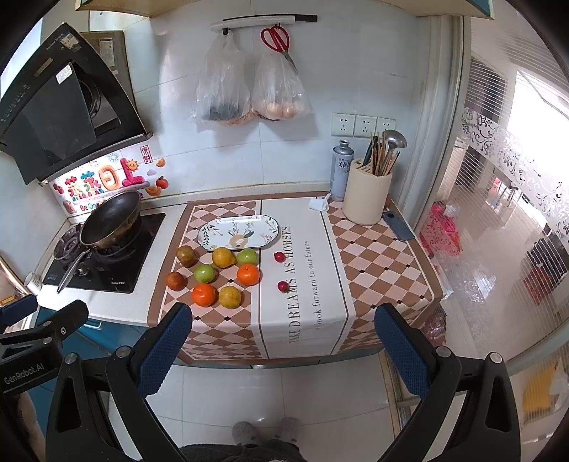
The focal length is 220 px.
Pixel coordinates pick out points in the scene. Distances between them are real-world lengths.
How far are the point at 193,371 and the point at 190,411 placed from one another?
266 mm

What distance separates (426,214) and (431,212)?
0.108ft

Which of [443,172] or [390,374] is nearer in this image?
[443,172]

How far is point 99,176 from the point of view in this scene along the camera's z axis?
73.6 centimetres

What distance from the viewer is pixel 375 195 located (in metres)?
0.667

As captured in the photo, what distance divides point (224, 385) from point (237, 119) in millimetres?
1293

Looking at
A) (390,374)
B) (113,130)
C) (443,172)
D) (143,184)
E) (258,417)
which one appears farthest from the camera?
(390,374)

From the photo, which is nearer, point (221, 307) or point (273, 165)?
point (221, 307)

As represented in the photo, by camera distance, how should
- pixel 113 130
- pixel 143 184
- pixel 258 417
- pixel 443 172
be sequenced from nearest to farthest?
pixel 113 130 < pixel 443 172 < pixel 143 184 < pixel 258 417

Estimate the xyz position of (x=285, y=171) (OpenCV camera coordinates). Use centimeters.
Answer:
(1.1, -28.2, 85.5)

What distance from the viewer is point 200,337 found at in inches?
21.66

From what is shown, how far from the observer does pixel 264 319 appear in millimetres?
530

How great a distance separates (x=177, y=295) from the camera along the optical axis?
1.906 ft

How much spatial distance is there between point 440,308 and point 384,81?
1.166m

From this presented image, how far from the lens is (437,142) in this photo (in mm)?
593

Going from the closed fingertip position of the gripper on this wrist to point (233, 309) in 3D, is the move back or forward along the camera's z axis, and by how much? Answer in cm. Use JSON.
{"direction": "forward", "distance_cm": 42.2}

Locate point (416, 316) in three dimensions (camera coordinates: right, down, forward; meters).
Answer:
(0.433, 0.242, 0.587)

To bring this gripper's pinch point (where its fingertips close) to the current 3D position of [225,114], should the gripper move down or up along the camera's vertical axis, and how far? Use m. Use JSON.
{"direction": "up", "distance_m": 0.421}

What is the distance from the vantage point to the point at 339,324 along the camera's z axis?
0.543 m

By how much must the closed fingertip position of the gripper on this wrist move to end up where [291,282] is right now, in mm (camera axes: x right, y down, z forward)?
(23, 79, 478)

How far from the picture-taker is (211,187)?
2.891 ft

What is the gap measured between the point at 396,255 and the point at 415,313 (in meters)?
0.203

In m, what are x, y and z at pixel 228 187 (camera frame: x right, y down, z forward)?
(-0.227, -0.225, 0.886)

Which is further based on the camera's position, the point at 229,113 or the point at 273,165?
the point at 273,165

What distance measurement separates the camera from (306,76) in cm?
57.5

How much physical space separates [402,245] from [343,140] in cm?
42.8

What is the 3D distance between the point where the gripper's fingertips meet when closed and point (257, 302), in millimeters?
459
